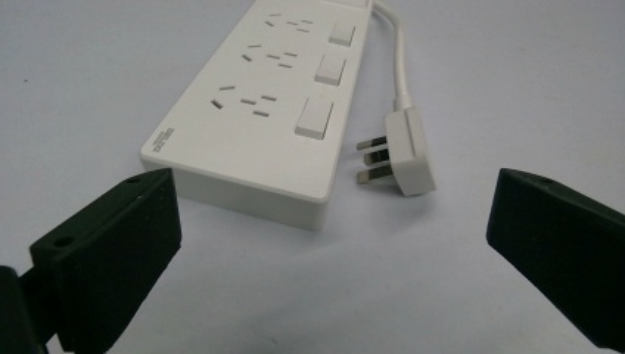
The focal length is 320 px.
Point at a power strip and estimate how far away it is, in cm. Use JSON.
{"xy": [246, 137], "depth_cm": 15.0}
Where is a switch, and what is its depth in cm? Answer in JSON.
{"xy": [317, 108], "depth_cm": 16.4}
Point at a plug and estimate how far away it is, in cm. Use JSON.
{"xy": [400, 158], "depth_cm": 14.4}
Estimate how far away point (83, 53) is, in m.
0.215
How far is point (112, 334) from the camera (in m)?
0.064
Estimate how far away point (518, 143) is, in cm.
20.0
